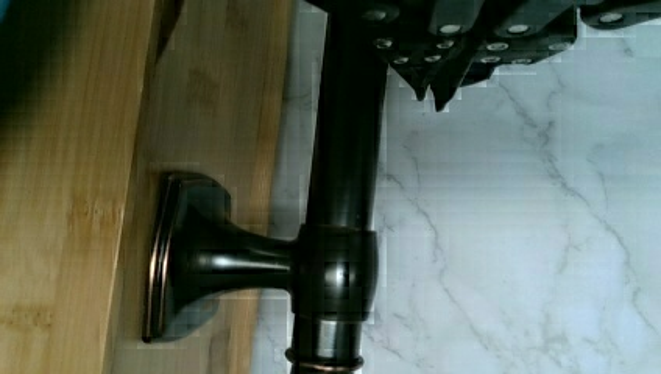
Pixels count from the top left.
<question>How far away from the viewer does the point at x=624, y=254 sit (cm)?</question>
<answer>21.2 cm</answer>
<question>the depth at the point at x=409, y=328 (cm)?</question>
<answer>21.9 cm</answer>
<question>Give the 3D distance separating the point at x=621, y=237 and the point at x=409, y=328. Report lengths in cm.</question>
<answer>10.2 cm</answer>
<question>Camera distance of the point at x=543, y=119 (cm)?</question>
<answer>22.1 cm</answer>
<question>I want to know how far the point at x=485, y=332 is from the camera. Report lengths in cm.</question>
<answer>21.5 cm</answer>
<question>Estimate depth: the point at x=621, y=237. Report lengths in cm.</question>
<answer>21.3 cm</answer>
